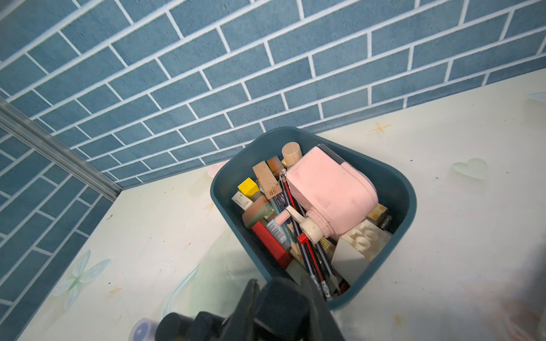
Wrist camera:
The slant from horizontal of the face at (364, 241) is 22 degrees.
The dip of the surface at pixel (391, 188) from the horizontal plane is 81 degrees.
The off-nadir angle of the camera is 50 degrees.
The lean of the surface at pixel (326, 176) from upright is 72 degrees.
